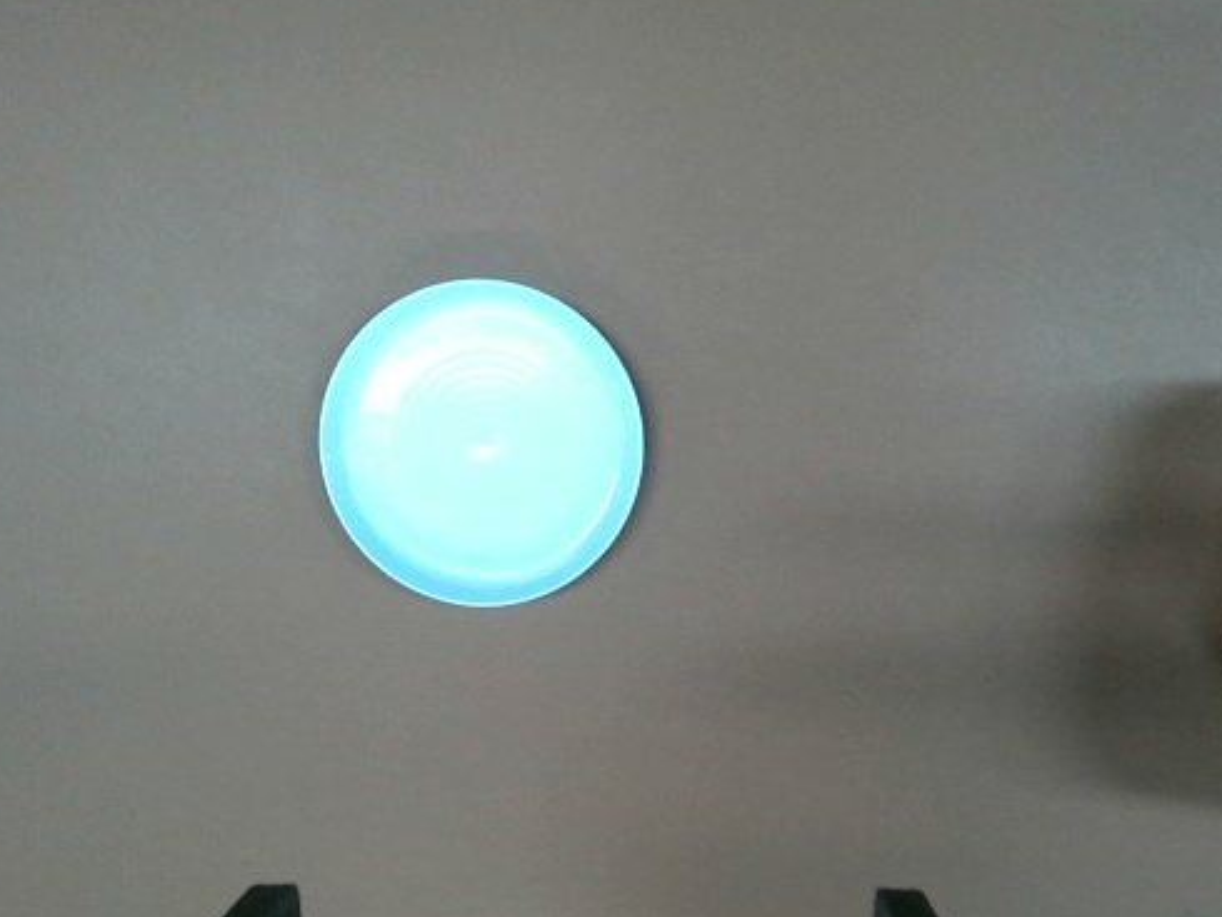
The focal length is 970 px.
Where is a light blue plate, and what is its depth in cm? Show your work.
Location: (481, 431)
Edges: (482, 281), (482, 605)
Apparent size = 605 - 281 = 324 px
Actual size ≈ 18.6 cm
Depth = focal length · actual size / apparent size = 970 · 18.6 / 324 = 55.7 cm
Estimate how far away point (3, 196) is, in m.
0.55
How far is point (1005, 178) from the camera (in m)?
0.55
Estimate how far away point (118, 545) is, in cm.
58.3
